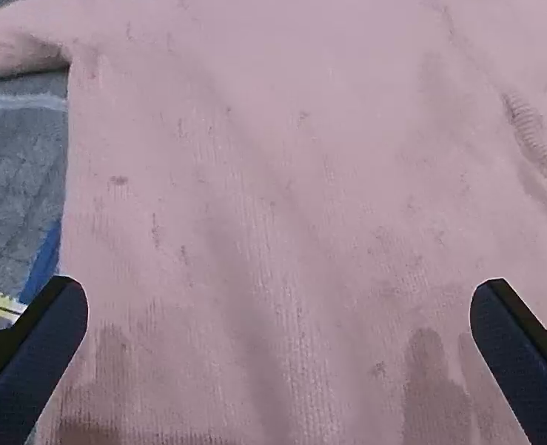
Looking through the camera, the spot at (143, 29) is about 24 centimetres away.
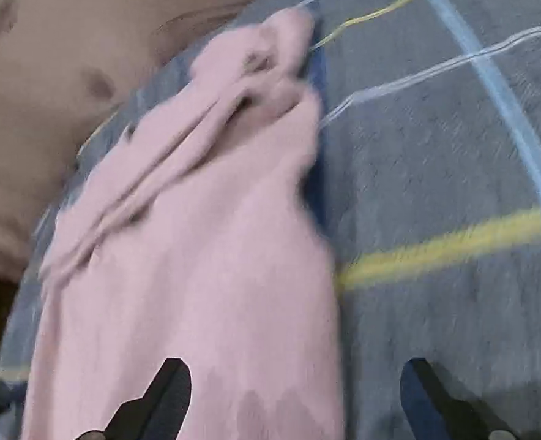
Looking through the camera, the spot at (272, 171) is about 21 centimetres away.
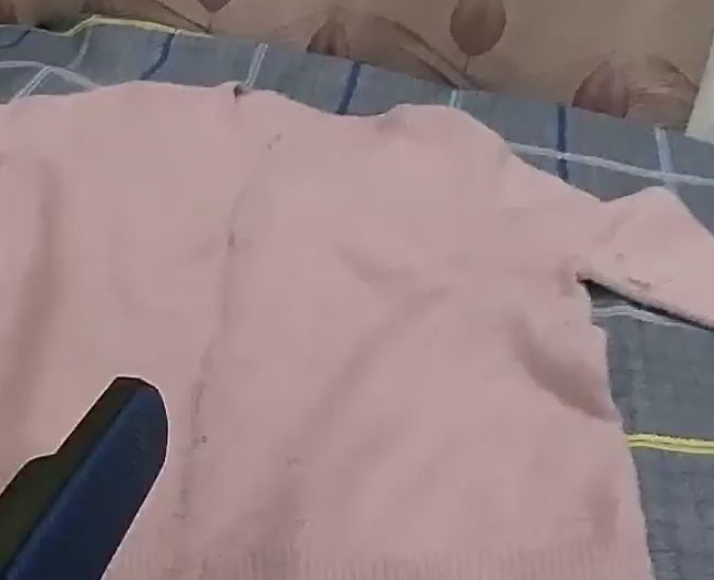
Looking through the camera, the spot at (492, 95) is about 66 centimetres away.
